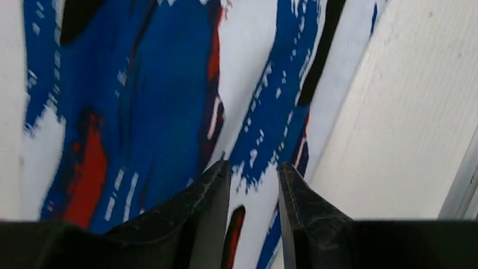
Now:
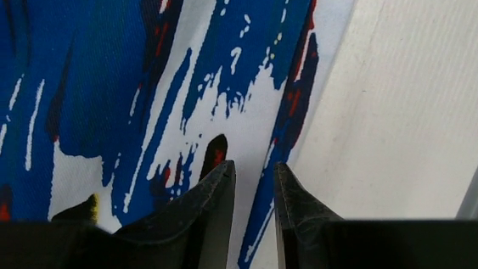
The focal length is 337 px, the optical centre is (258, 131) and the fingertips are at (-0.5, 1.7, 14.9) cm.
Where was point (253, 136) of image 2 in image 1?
[263, 207]
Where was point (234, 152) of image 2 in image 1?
[249, 217]
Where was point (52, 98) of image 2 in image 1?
[142, 186]
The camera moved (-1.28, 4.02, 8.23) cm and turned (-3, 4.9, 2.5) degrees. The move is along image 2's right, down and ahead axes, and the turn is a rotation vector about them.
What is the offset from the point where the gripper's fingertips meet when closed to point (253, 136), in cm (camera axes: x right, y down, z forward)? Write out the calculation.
Match in image 1: (263, 207)
Lens distortion: small
Without the rotation = (263, 207) rotated by (3, -4.9, -2.5) degrees = (237, 189)
Disparity in y = 189 − 136 = 53 px
Pixels from centre = 189 − 131 = 58 px
Depth = (focal length × move down − pixels from centre × move ahead) / disparity = (337 × 4.02 − 58 × 8.23) / 53 = (1354.74 − 477.34) / 53 = 877.4 / 53 = 16.6 cm
Right of the camera = (x − centre x) × depth / focal length = (253 − 258) × 16.6 / 337 = -0.2 cm
Down from the camera = (y − centre y) × depth / focal length = (136 − 131) × 16.6 / 337 = 0.2 cm
Offset = (right, down, depth) − fingertips = (-0.2, 0.2, 16.6) − (-0.5, 1.7, 14.9) = (0.3, -1.5, 1.7) cm
Between the fingers? no
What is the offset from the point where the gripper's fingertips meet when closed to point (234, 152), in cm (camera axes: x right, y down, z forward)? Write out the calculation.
Match in image 1: (249, 217)
Lens distortion: small
Without the rotation = (249, 217) rotated by (3, -4.9, -2.5) degrees = (224, 200)
Disparity in y = 200 − 152 = 48 px
Pixels from centre = 200 − 131 = 69 px
Depth = (focal length × move down − pixels from centre × move ahead) / disparity = (337 × 4.02 − 69 × 8.23) / 48 = (1354.74 − 567.87) / 48 = 786.87 / 48 = 16.4 cm
Right of the camera = (x − centre x) × depth / focal length = (234 − 258) × 16.4 / 337 = -1.2 cm
Down from the camera = (y − centre y) × depth / focal length = (152 − 131) × 16.4 / 337 = 1.0 cm
Offset = (right, down, depth) − fingertips = (-1.2, 1.0, 16.4) − (-0.5, 1.7, 14.9) = (-0.7, -0.7, 1.5) cm
Between the fingers? maybe
